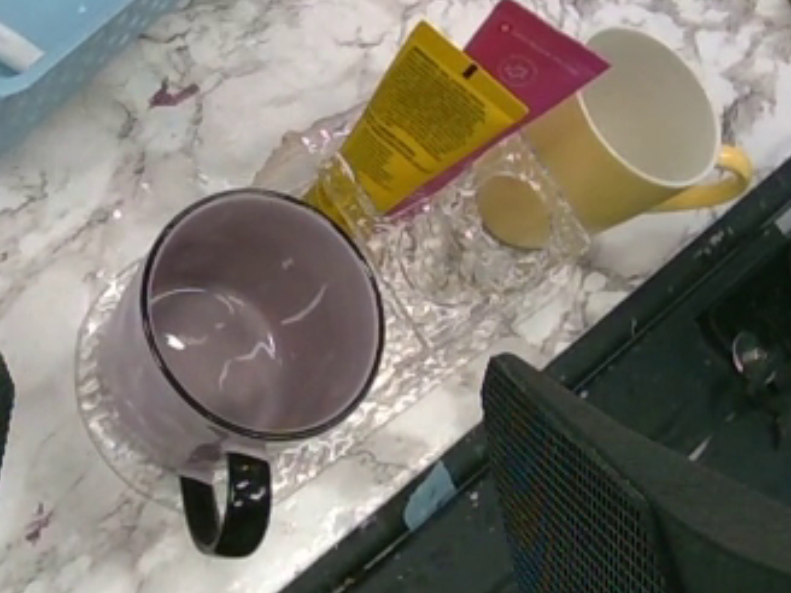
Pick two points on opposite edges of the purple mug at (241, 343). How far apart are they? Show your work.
Actual size ≈ 10.8 cm
Opposite edges: (158, 461), (329, 222)
Size in the image = √((329 - 158)² + (461 - 222)²) = 294 px
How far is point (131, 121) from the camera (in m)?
0.43
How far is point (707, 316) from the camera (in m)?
0.53
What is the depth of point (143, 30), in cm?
43.9
